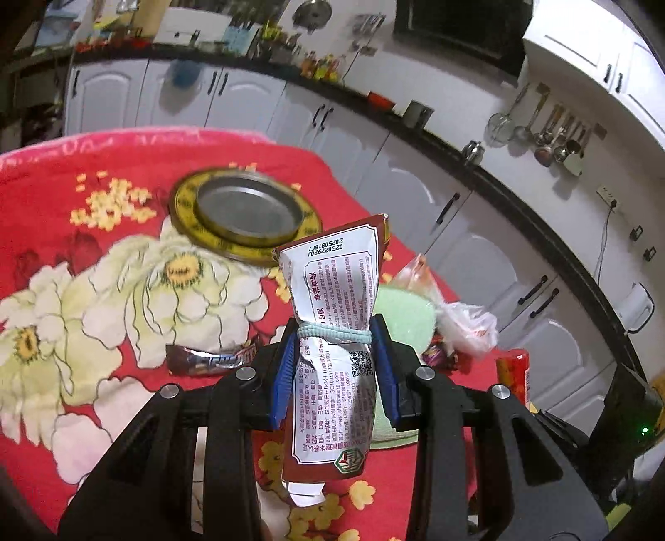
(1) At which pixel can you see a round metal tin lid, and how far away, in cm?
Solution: (245, 212), 30.3 centimetres
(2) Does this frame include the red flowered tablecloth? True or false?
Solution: true
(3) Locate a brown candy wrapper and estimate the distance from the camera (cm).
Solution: (208, 358), 14.9 centimetres
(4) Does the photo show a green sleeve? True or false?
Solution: false
